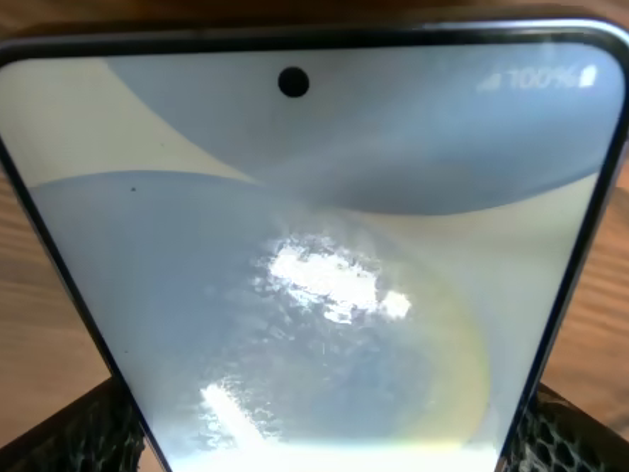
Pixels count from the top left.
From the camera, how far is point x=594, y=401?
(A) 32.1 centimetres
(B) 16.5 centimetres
B
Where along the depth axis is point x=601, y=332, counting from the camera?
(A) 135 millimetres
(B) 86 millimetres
A
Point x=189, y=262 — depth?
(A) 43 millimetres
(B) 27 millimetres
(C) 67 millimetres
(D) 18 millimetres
C
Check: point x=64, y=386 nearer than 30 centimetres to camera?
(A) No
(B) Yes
B
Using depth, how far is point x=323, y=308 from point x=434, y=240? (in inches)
0.8 inches
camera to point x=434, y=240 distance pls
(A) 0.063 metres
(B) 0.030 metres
A
